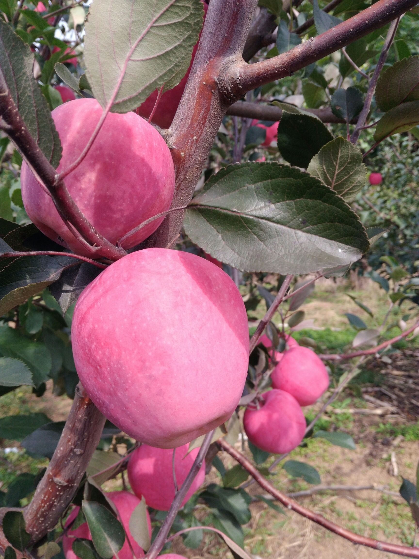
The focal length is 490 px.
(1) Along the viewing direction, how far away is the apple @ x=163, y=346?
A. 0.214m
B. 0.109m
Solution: A. 0.214m
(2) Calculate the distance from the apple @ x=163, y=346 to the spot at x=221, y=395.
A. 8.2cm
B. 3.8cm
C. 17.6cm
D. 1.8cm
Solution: B. 3.8cm
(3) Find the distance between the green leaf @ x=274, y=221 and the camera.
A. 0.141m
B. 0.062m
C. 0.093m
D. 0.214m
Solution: D. 0.214m
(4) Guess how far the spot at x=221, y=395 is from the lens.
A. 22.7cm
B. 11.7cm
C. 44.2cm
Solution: A. 22.7cm
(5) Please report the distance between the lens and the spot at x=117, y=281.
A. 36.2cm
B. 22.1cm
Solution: B. 22.1cm
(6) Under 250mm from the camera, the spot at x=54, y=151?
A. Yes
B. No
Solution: A. Yes
